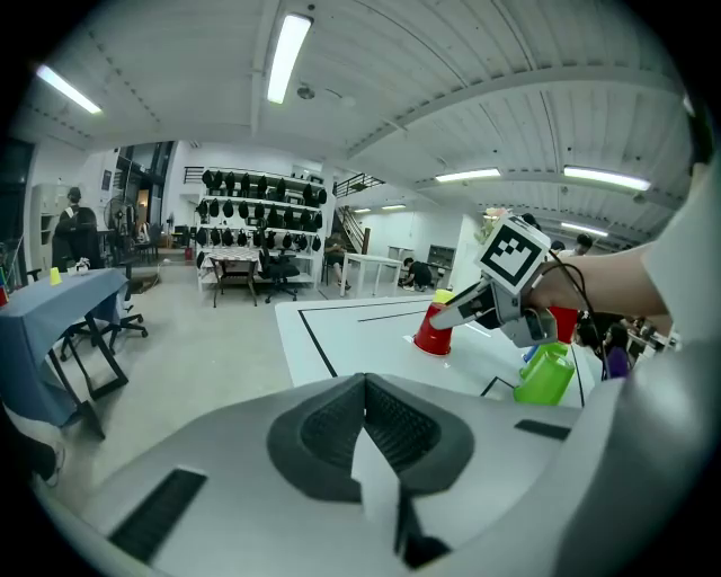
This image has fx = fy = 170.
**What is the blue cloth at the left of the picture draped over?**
A table

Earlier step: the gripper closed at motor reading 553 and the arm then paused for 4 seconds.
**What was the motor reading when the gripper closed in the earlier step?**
553

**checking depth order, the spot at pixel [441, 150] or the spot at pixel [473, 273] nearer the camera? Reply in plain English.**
In the depth comparison of the spot at pixel [441, 150] and the spot at pixel [473, 273], the closer one is the spot at pixel [473, 273].

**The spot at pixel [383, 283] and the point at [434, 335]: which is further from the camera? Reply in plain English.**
For the spot at pixel [383, 283] versus the point at [434, 335], the deeper object is the spot at pixel [383, 283].

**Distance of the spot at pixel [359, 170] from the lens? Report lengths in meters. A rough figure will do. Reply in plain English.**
Looking through the camera, the spot at pixel [359, 170] is about 3.3 m away.

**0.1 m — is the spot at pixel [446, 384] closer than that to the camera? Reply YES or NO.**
NO

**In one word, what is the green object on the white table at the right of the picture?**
Cup

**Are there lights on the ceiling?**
Yes, there are several lit lights on the ceiling.

